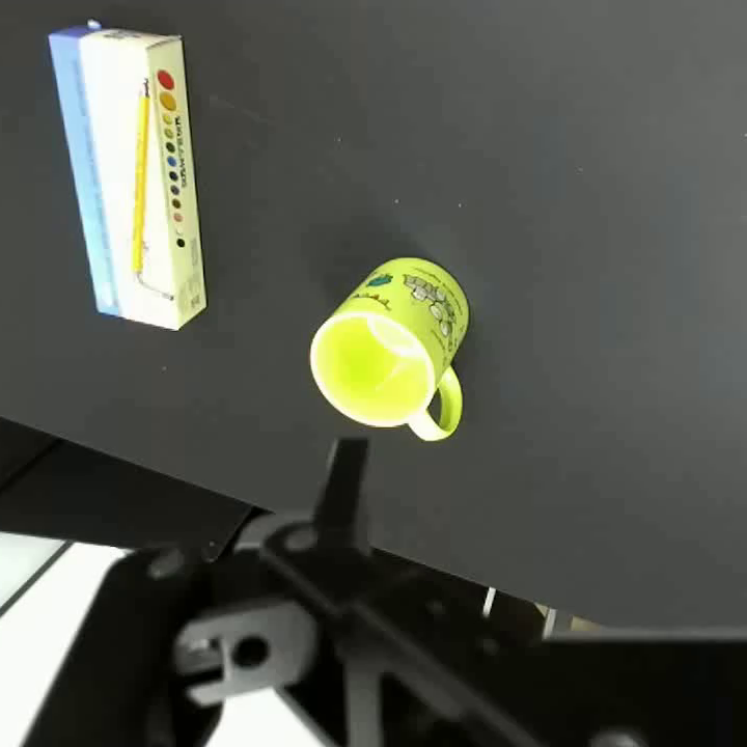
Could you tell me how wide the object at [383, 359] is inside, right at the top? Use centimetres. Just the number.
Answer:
7.5
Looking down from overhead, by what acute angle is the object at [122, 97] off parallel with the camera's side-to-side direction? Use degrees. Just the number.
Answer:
89
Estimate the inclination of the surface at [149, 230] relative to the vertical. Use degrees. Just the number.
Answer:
85
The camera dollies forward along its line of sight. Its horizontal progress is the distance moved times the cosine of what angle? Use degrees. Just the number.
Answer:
52
